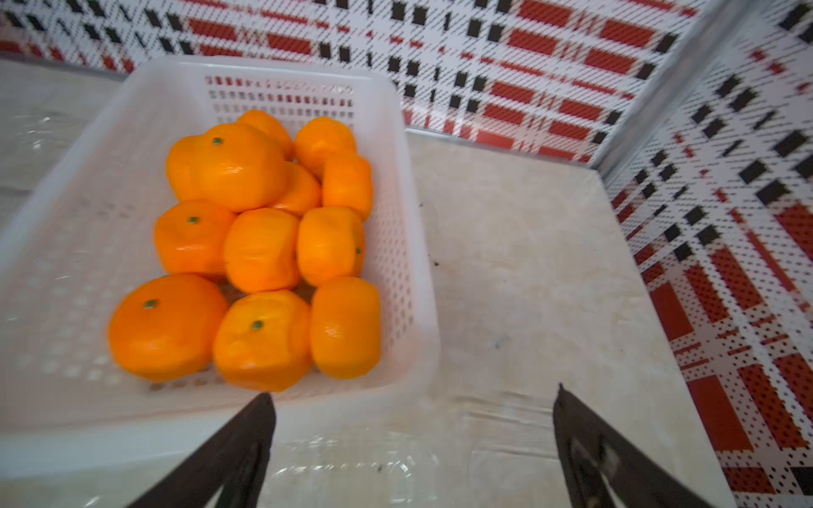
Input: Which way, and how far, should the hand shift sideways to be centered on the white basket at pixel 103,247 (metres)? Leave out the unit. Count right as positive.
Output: -0.253
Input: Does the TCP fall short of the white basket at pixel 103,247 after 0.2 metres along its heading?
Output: no
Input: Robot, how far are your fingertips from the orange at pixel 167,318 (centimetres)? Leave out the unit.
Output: 20.1
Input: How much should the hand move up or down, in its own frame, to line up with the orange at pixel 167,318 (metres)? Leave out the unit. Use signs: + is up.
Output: -0.042
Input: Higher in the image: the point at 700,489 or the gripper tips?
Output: the gripper tips
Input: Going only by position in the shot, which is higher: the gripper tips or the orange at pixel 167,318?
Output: the orange at pixel 167,318
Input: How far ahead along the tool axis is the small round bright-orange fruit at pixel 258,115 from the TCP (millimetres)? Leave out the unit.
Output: 284
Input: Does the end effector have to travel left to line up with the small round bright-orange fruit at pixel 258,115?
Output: yes
